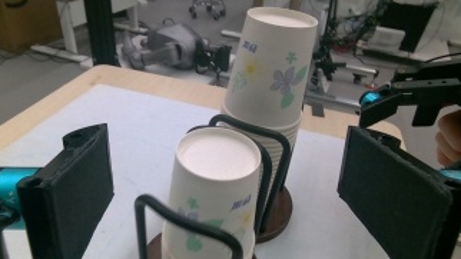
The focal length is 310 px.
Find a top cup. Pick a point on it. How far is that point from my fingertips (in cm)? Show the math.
Where the fingertips would meet: at (224, 160), depth: about 11.4 cm
Top cup: at (269, 72), depth: about 22.8 cm
Forward = object depth - fingertip depth = 22.8 - 11.4 = 11.4 cm
Right of the fingertips: about 4.3 cm
Down from the fingertips: about -5.7 cm
Distance = sqrt(forward^2 + right^2 + down^2) = sqrt(11.4^2 + 4.3^2 + (-5.7)^2) = 13.5 cm
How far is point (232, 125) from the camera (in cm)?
24.4
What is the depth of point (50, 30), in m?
2.34
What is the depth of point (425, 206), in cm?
6.9
